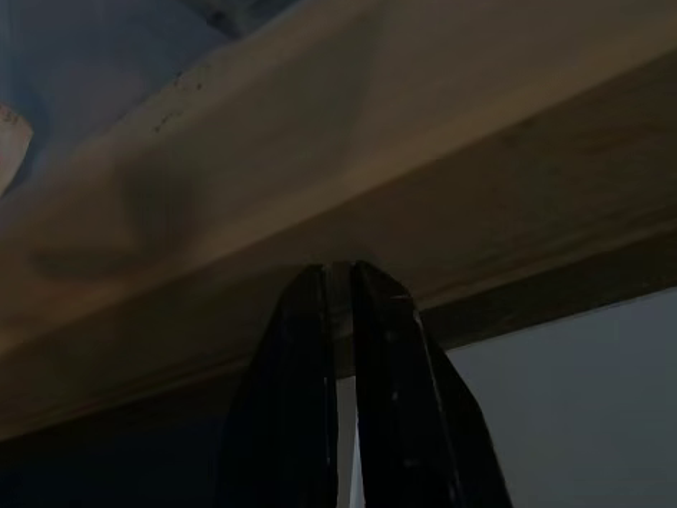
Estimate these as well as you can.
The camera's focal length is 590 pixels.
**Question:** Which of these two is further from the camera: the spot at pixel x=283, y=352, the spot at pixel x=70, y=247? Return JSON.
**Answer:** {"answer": "spot at pixel x=70, y=247"}

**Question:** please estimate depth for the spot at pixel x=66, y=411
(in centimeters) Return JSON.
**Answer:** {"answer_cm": 16.5}

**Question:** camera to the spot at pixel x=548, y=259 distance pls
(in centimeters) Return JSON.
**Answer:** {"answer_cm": 10.3}

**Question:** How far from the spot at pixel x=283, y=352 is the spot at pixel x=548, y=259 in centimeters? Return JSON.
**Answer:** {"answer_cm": 5.1}

